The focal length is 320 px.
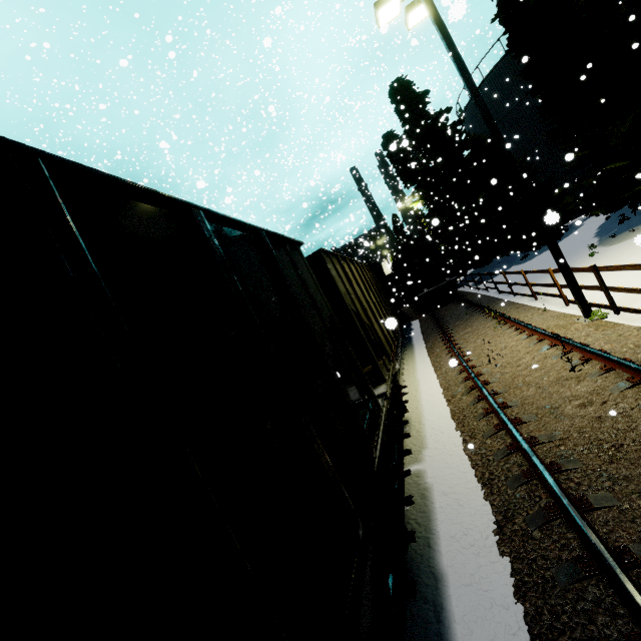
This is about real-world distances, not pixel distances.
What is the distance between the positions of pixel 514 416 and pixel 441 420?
163cm

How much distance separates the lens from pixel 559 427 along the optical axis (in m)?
4.88

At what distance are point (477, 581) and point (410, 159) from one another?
3317cm

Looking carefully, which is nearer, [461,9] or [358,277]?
[461,9]

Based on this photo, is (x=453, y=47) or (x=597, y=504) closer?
(x=597, y=504)

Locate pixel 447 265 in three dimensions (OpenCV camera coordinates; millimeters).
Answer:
(9315, -4013, 23562)

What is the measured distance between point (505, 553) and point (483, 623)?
2.69 feet

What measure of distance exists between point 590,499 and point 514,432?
1.46 m

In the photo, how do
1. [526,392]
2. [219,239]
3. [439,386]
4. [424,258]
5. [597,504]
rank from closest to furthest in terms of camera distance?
[219,239]
[597,504]
[526,392]
[439,386]
[424,258]

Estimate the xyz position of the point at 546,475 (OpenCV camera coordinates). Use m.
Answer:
(2.70, 1.85, 3.84)

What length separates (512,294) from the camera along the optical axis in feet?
52.4

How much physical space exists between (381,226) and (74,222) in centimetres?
7088

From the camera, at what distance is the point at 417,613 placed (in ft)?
10.5

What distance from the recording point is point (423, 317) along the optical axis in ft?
74.3

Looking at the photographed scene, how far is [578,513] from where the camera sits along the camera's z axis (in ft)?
10.5

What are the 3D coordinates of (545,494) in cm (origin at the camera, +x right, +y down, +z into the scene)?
(270, 209, 385)

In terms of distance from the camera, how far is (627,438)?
4.07m

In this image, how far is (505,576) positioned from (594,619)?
2.66ft

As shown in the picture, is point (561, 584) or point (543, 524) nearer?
point (561, 584)

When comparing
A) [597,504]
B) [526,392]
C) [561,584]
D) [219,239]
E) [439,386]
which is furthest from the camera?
[439,386]

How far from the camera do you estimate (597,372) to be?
5723 mm

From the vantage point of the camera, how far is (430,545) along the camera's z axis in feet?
12.9

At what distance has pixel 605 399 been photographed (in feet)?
16.4
